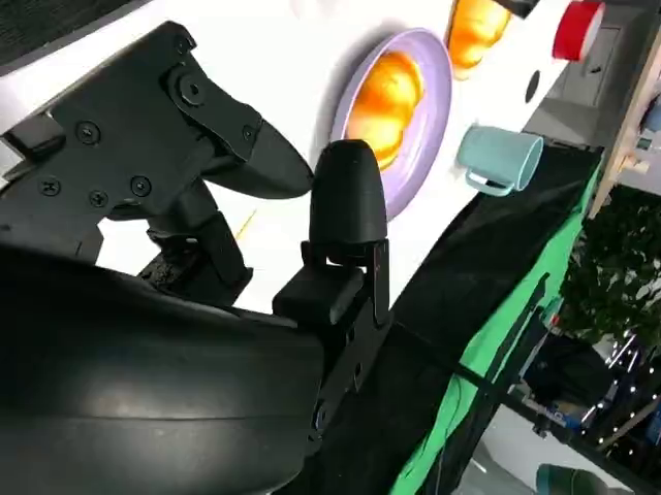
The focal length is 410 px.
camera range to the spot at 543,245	948 mm
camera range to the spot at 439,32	416 mm
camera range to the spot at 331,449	768 mm
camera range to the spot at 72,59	187 mm
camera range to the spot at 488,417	1217 mm
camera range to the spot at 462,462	1111 mm
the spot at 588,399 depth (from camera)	2830 mm
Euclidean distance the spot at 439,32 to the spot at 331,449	710 mm
